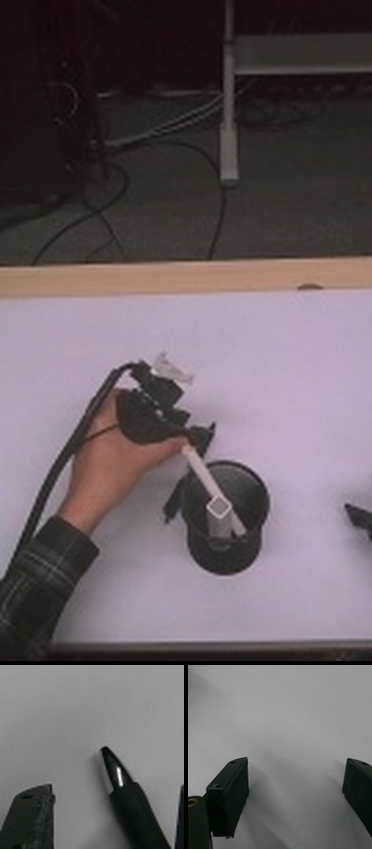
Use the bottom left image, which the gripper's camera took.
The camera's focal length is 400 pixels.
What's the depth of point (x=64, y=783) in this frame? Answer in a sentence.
The z-distance from the camera to point (x=64, y=783) is 14.0 cm.
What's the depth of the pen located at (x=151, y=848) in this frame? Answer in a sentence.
The z-distance from the camera to the pen located at (x=151, y=848) is 12.4 cm.
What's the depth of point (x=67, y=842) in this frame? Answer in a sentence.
The z-distance from the camera to point (x=67, y=842) is 13.1 cm.
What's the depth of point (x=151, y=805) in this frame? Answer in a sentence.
The z-distance from the camera to point (x=151, y=805) is 14.0 cm.
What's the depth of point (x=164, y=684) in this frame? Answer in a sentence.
The z-distance from the camera to point (x=164, y=684) is 16.3 cm.
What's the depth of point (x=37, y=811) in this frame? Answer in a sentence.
The z-distance from the camera to point (x=37, y=811) is 8.8 cm.
